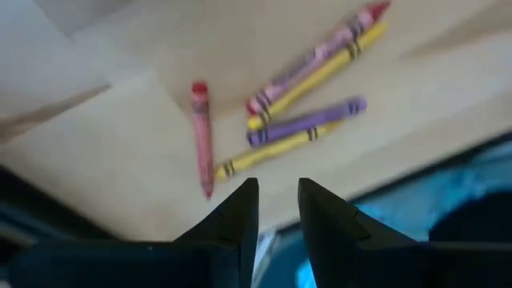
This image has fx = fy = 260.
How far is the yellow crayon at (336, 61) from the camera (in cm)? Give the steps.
Actual size ≈ 9.5 cm
Edge pixels: (249, 127), (386, 25)
Size in pixels = √((386 - 249)² + (127 - 25)²) = 171 px
Depth = focal length · actual size / size in pixels = 260 · 9.5 / 171 = 14.4 cm
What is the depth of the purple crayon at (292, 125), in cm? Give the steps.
Actual size ≈ 8.4 cm
Edge pixels: (248, 140), (367, 102)
Size in pixels = √((367 - 248)² + (140 - 102)²) = 125 px
Depth = focal length · actual size / size in pixels = 260 · 8.4 / 125 = 17.5 cm
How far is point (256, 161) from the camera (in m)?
0.182
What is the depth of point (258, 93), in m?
0.151
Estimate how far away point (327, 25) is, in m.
0.134
